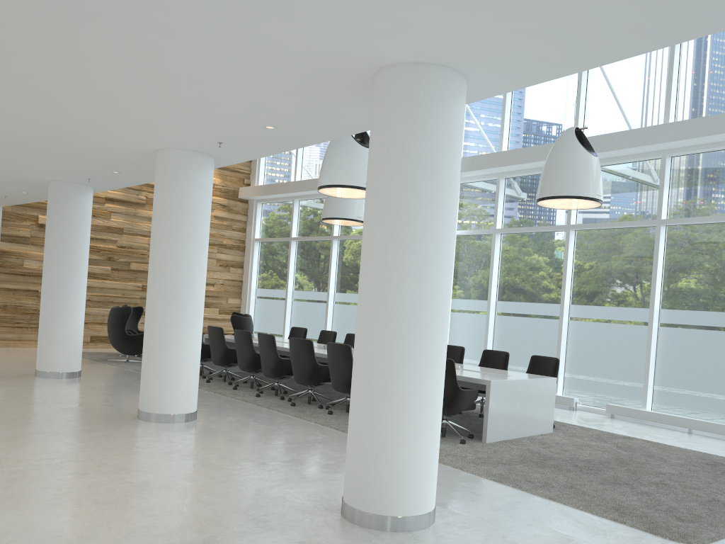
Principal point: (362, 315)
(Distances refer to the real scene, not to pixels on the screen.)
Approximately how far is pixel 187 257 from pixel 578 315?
275 inches

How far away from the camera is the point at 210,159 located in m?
7.29

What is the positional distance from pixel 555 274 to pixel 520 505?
7186 millimetres

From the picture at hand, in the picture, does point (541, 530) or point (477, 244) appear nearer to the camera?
point (541, 530)

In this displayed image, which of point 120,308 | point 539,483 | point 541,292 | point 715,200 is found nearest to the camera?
point 539,483

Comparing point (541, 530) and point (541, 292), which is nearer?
point (541, 530)

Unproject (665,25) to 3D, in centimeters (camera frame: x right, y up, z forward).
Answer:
(163, 156, 339)

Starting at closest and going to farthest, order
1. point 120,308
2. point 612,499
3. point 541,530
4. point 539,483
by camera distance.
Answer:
point 541,530 → point 612,499 → point 539,483 → point 120,308

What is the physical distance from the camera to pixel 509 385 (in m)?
7.50

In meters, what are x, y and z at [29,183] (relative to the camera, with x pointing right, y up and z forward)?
(-5.46, 2.17, 10.29)

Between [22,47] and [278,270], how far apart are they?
12.9 m

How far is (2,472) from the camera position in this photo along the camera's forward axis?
483cm

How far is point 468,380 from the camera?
7464mm

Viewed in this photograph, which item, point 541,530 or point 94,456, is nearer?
point 541,530

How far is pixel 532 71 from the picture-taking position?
4.13 m

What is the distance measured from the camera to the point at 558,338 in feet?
36.5

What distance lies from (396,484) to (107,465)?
2581 mm

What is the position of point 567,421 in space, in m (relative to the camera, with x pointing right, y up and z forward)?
(3.06, -1.59, 9.37)

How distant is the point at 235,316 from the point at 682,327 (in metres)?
8.28

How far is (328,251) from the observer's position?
628 inches

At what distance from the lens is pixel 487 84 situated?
4.43 metres

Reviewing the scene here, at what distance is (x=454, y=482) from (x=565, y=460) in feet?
5.76

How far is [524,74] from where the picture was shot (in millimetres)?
4201
